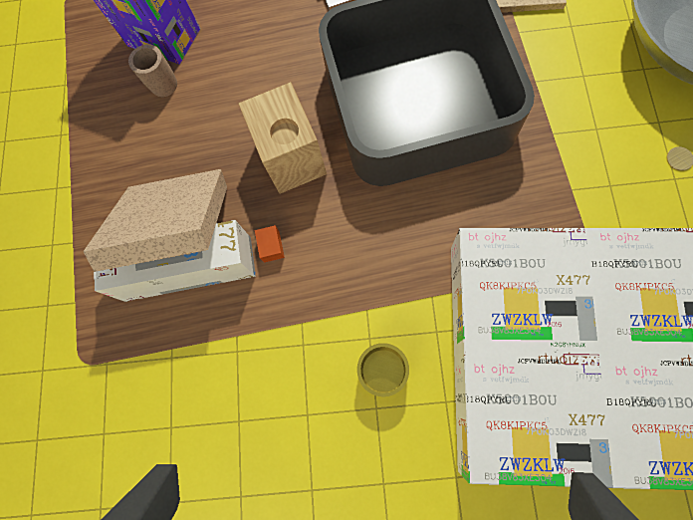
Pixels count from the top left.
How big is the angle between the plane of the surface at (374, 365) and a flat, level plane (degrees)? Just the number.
0
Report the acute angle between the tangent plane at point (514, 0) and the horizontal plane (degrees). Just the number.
1
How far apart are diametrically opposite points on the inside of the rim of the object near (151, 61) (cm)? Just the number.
2.4
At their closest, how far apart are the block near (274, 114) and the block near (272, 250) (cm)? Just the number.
3.8
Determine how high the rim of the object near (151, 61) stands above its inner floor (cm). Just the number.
4.1
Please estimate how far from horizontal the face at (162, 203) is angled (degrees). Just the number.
42
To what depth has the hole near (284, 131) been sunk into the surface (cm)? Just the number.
0.8
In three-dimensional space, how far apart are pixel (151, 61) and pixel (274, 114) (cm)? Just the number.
17.2
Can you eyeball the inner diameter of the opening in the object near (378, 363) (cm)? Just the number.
3.7
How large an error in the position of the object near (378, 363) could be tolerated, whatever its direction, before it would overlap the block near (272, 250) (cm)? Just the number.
11.6
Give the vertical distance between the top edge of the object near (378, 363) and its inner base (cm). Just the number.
2.6
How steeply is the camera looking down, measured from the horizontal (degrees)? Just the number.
75
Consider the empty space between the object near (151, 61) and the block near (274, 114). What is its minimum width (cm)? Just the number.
10.7
